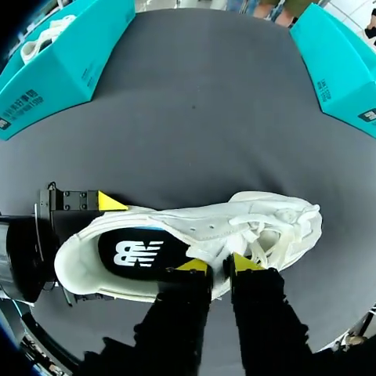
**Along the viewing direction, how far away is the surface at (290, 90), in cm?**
21.6 cm.

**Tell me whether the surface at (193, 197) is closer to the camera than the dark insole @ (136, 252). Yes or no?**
No.

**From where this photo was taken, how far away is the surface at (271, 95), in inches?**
8.4 in.

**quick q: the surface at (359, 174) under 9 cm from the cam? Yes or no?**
No.

